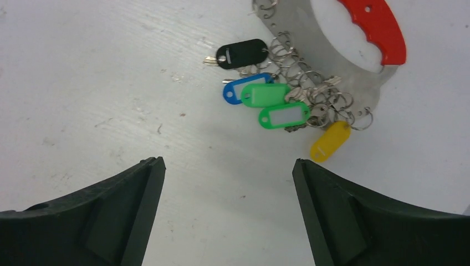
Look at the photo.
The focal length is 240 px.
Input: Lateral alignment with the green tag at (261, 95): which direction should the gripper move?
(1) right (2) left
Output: (1) right
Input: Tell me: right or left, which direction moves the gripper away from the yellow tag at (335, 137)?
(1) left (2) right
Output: (1) left
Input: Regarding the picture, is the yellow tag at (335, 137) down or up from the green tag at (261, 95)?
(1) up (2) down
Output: (2) down
